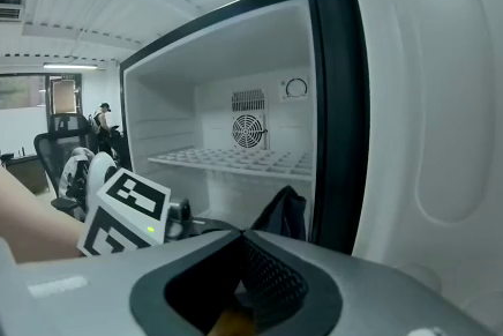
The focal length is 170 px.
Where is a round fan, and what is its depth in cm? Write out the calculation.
Location: (248, 131)
Edge pixels: (235, 119), (258, 142)
Apparent size = √((258 − 235)² + (142 − 119)²) = 33 px
Real size ≈ 8.1 cm
Distance from the camera = focal length × real size ÷ apparent size = 170 × 8.1 ÷ 33 = 41.7 cm
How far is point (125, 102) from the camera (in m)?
0.328
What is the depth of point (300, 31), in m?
0.199
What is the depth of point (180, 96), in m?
0.451
